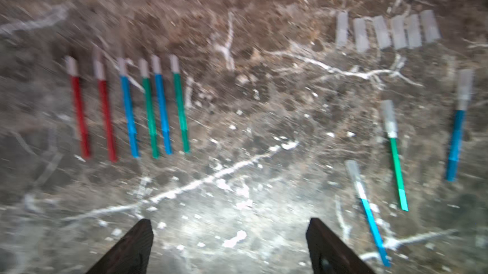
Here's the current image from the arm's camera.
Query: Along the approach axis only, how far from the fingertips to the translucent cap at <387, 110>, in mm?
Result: 170 millimetres more.
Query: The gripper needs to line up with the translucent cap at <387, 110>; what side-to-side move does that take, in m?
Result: Maybe 0.214 metres to the right.
